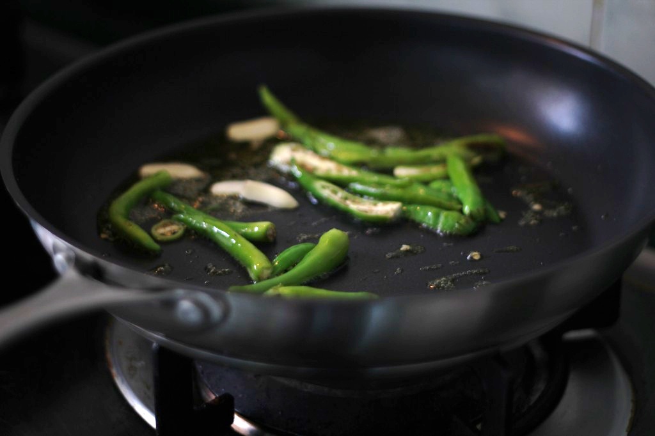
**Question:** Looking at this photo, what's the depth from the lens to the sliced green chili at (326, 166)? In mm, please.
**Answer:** about 499 millimeters

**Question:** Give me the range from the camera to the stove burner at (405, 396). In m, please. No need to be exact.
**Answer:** about 0.42 meters

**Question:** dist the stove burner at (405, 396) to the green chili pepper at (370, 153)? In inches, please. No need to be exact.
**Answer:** about 5 inches

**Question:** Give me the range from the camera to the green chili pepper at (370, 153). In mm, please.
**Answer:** about 505 millimeters

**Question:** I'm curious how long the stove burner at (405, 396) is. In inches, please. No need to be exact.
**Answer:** about 7 inches

